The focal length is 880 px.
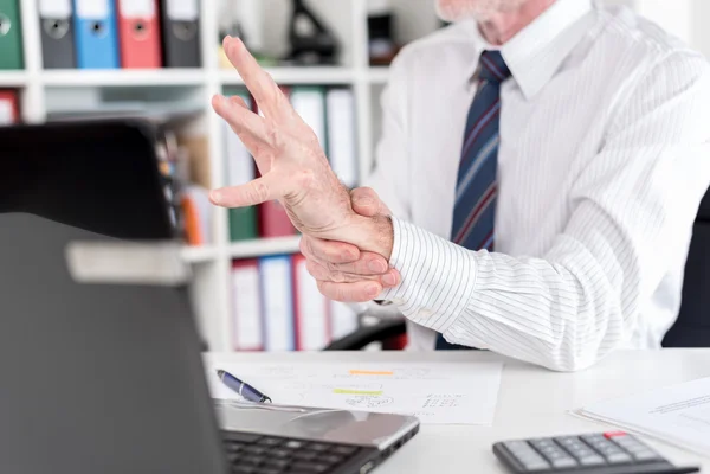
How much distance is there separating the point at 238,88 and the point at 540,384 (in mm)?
1700

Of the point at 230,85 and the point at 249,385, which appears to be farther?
the point at 230,85

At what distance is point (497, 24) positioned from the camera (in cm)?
157

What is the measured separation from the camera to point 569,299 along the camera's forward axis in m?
1.14

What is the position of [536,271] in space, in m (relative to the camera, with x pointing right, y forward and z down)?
(0.24, 1.16, 0.05)

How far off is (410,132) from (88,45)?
0.97 m

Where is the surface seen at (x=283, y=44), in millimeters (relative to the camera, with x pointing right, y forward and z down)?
(-229, 2828, -615)

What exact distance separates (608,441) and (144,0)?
6.19ft

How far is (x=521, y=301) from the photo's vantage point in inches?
44.1

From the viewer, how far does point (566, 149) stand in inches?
56.9

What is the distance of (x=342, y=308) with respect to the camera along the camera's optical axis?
2717 mm

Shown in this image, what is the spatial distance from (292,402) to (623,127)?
0.70 meters

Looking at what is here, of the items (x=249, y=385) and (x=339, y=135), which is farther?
(x=339, y=135)

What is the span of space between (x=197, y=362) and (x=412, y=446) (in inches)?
15.6

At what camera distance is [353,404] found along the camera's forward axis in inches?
37.2

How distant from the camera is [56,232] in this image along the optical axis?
48 centimetres

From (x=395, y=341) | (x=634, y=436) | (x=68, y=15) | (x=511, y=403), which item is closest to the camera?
(x=634, y=436)

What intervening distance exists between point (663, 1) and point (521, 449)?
76.1 inches

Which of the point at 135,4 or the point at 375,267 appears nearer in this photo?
the point at 375,267

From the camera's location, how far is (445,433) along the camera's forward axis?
2.74 feet

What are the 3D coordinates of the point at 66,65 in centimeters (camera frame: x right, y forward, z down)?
(-72, 222, -43)

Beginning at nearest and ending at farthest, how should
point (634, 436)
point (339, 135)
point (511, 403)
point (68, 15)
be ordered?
point (634, 436)
point (511, 403)
point (68, 15)
point (339, 135)

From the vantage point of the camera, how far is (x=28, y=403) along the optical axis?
53cm
